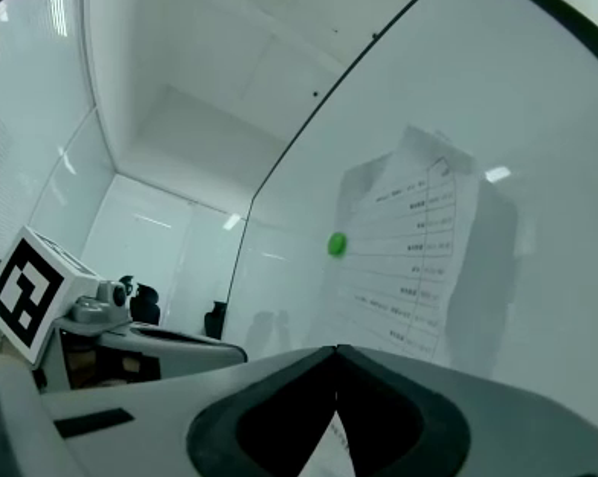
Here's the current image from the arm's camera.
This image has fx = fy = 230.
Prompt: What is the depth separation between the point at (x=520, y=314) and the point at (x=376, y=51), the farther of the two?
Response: About 0.9 ft

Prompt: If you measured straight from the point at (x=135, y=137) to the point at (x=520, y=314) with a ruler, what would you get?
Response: About 12.5 ft

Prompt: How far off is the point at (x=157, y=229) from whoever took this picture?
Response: About 9.1 ft

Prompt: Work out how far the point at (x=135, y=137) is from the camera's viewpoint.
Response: About 9.0 ft

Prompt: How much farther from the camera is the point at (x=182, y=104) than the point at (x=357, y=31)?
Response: About 4.2 ft

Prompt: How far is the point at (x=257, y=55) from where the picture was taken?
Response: About 7.2 ft

